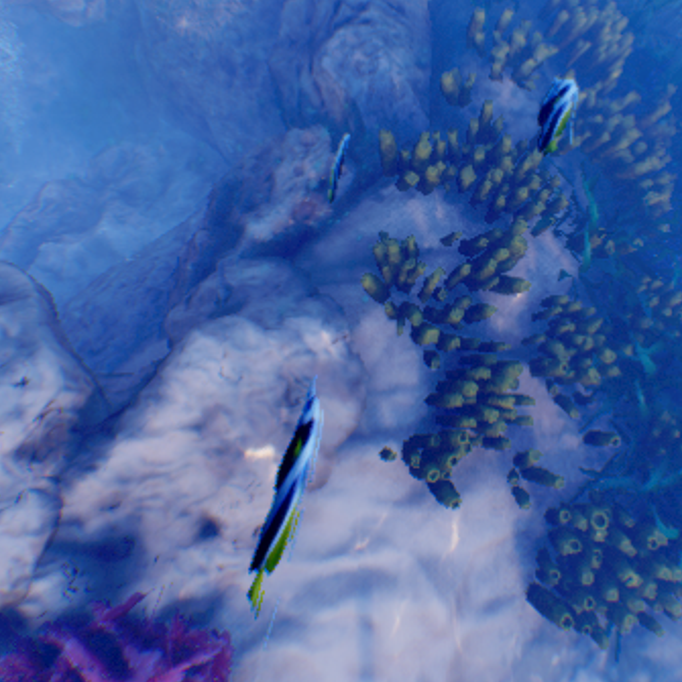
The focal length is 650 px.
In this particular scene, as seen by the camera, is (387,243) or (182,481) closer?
(182,481)

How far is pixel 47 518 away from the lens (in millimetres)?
5886

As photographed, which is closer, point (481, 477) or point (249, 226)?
point (481, 477)

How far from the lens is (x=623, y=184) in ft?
25.6

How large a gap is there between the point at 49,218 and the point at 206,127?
3161 millimetres

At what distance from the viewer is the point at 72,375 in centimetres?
613

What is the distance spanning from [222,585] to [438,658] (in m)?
2.13

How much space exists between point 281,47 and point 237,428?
5568 millimetres

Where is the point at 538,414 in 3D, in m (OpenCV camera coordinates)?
(2.17, 0.78, 7.05)

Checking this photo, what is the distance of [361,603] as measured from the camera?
6274 millimetres

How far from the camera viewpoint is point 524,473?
22.5 feet

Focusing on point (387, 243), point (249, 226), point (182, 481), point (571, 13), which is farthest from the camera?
point (571, 13)

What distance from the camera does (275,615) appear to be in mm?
6093

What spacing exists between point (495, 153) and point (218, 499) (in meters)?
4.37

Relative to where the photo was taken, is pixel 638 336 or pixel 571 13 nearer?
pixel 638 336

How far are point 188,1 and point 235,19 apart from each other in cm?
81

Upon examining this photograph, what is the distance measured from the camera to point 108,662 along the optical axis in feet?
18.6

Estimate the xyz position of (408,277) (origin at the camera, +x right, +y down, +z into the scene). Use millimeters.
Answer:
(696, -655, 6529)

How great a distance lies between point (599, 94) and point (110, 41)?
9.23 m

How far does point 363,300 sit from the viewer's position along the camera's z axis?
6.77 meters

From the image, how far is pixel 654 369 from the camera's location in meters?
7.50

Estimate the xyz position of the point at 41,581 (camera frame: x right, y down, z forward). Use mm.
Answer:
(-2141, 1704, 5750)

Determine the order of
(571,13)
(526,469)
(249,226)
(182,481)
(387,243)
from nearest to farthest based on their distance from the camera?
(182,481) → (387,243) → (526,469) → (249,226) → (571,13)
